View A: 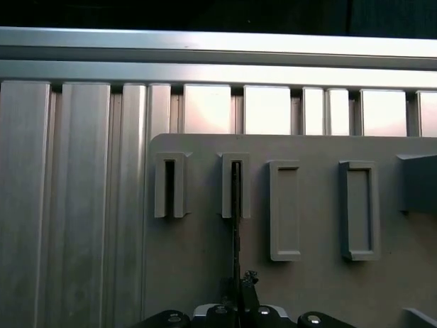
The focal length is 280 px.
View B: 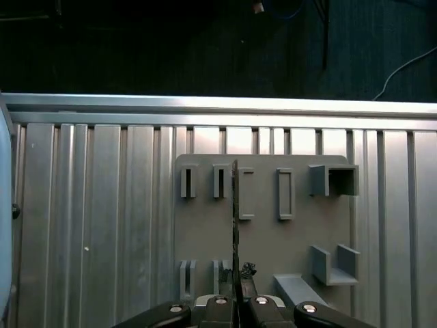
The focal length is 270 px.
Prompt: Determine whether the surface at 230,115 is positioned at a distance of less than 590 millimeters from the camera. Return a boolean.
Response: true

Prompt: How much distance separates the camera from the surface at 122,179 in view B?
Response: The surface at 122,179 in view B is at a depth of 319 millimeters.

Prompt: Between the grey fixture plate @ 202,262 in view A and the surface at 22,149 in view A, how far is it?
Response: The surface at 22,149 in view A and the grey fixture plate @ 202,262 in view A sit about 134 millimeters from each other.

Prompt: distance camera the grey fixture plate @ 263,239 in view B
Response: The distance between the lens and the grey fixture plate @ 263,239 in view B is 318 millimeters.

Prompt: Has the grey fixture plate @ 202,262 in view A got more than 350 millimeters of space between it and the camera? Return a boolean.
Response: false

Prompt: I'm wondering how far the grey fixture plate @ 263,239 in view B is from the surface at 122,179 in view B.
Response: In the real scene, the surface at 122,179 in view B and the grey fixture plate @ 263,239 in view B are separated by 180 millimeters, point to point.

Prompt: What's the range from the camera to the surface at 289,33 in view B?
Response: Along the camera's viewing axis, the surface at 289,33 in view B is 1174 millimeters out.

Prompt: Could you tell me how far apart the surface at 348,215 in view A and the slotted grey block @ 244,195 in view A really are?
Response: Going straight from the surface at 348,215 in view A to the slotted grey block @ 244,195 in view A covers 68 millimeters.

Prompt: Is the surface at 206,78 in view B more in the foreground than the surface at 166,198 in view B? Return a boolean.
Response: false

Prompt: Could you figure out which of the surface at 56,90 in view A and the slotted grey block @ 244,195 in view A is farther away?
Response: Of the surface at 56,90 in view A and the slotted grey block @ 244,195 in view A, the more remote from the camera is the surface at 56,90 in view A.

